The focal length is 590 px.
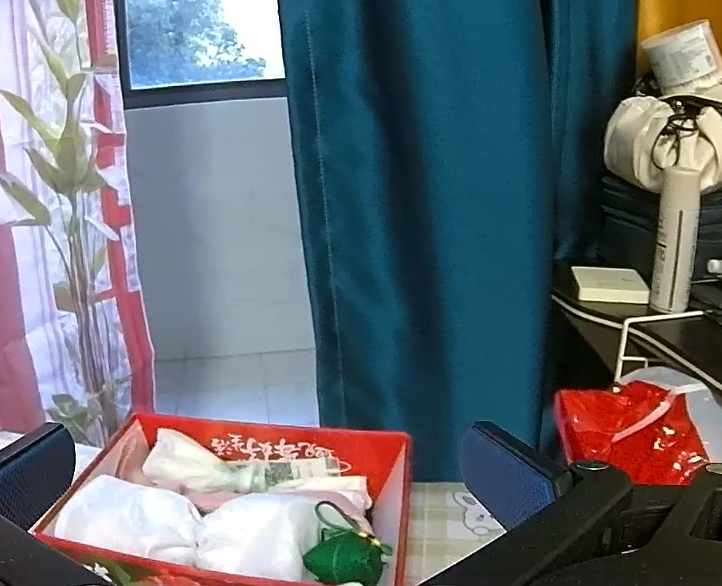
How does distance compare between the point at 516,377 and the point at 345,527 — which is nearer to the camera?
the point at 345,527

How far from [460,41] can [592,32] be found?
266mm

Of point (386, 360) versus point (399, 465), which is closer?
point (399, 465)

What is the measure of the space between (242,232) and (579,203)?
1.626 meters

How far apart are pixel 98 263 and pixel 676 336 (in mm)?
1005

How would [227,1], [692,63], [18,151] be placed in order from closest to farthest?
1. [692,63]
2. [18,151]
3. [227,1]

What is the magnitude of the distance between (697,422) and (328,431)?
36.2 cm

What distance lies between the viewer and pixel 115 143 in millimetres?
1123

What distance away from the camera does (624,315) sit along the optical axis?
1.938 feet

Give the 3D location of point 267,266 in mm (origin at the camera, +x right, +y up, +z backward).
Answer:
(-356, 102, -2251)

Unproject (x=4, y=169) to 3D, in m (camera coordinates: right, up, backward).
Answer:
(-0.552, 0.197, -0.798)

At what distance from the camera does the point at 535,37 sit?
53.4cm

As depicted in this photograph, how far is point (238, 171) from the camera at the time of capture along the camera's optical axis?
212.6 centimetres

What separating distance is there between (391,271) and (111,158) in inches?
29.08

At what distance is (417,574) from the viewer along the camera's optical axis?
0.561m

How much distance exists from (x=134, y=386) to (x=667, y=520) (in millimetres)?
1284

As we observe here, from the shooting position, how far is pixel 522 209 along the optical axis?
0.587 m

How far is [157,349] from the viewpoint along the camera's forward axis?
7.452 feet

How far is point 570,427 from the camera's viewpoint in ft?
1.626

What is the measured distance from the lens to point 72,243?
100.5 cm

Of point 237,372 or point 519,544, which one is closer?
point 519,544

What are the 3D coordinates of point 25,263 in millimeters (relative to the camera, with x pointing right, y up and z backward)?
(-548, 49, -870)

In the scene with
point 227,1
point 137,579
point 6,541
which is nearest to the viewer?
point 6,541
